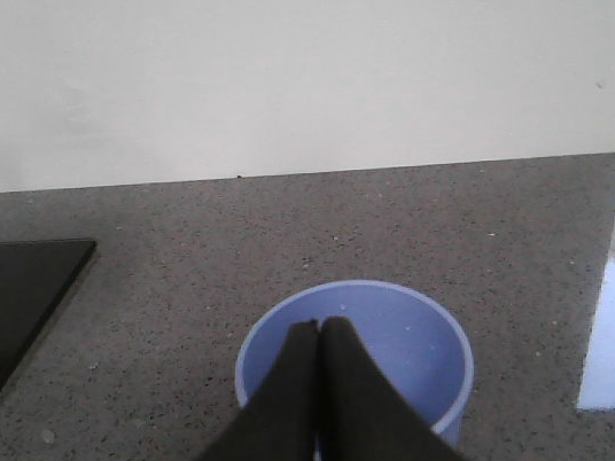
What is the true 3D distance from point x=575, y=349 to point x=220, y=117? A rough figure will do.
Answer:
36 cm
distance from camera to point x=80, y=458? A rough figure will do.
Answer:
31 cm
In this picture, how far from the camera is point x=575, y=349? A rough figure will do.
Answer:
33 cm
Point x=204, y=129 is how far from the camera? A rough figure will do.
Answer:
54 cm
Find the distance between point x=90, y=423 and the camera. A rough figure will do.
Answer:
33 cm
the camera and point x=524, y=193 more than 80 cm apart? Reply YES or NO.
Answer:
NO
